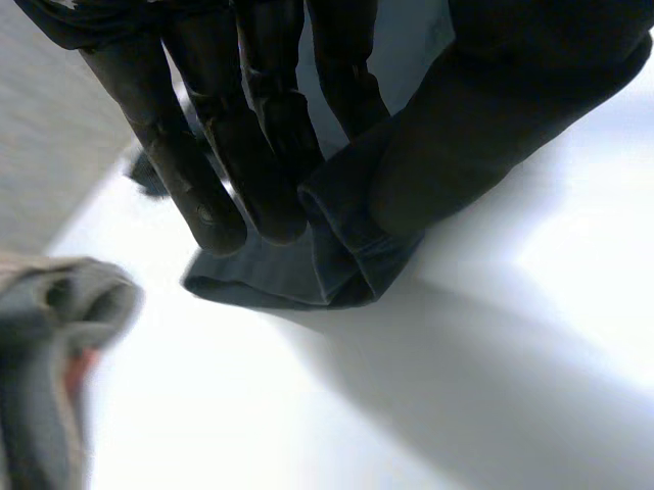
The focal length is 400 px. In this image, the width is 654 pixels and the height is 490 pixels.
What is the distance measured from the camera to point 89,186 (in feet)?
2.206

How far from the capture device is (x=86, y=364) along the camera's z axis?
1.110 feet

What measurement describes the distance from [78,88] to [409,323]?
0.676 m

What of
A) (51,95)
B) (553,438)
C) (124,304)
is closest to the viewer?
(553,438)

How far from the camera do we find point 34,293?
312 mm

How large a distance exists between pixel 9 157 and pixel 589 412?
75.5 centimetres

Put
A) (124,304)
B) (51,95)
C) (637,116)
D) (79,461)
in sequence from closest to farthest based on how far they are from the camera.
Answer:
1. (637,116)
2. (79,461)
3. (124,304)
4. (51,95)

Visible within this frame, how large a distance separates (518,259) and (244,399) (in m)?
0.173

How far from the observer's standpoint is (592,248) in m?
0.192

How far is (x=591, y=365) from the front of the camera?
6.60 inches

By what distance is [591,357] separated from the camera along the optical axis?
16.9cm

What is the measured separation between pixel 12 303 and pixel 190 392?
16.9cm

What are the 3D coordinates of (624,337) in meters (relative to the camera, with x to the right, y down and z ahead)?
(0.125, 0.038, 0.167)

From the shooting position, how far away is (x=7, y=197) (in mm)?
605

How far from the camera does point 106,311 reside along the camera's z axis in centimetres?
35.1

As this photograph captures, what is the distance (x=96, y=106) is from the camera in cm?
65.4

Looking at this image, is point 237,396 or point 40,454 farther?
point 40,454

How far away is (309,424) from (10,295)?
26.6 cm

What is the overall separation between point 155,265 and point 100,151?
0.408 m

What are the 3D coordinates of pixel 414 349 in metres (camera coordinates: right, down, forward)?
(0.044, 0.052, 0.206)

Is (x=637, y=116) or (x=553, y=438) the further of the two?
(x=637, y=116)

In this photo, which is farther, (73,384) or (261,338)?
(73,384)

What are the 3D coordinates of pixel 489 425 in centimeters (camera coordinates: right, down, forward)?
(7.1, 7.8, 17.5)
